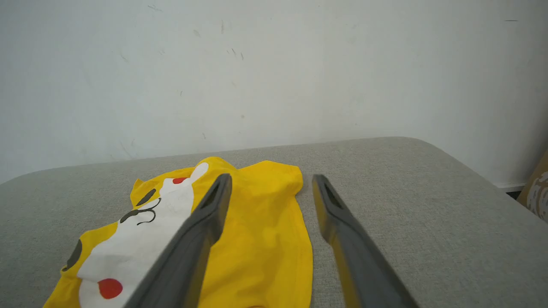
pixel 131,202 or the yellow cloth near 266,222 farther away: Pixel 131,202.
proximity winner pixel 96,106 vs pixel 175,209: Pixel 175,209.
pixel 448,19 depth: 46 centimeters.
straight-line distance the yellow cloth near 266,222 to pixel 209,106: 43 centimeters.
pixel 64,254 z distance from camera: 25 centimeters.
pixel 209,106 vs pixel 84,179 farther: Pixel 209,106.
